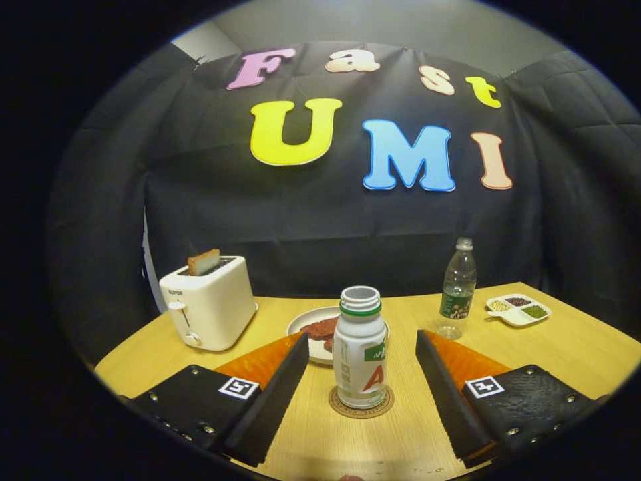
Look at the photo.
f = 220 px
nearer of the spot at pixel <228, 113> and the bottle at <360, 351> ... the bottle at <360, 351>
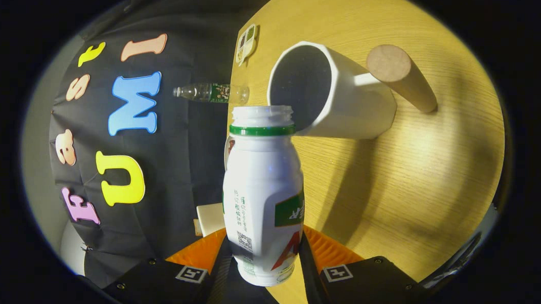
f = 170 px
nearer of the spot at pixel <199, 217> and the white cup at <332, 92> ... the white cup at <332, 92>
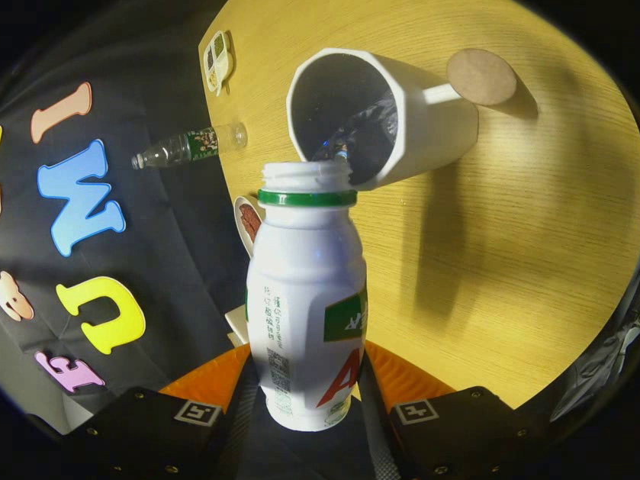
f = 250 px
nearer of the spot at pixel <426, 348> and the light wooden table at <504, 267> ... the light wooden table at <504, 267>
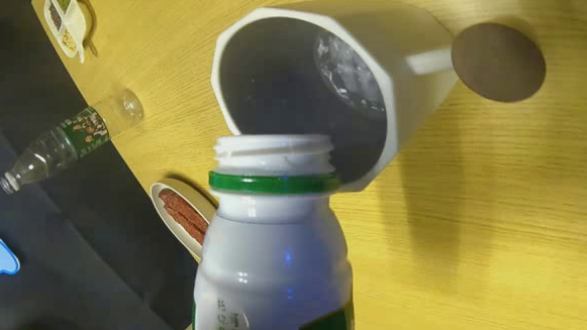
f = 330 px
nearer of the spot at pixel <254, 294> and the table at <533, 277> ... the spot at pixel <254, 294>
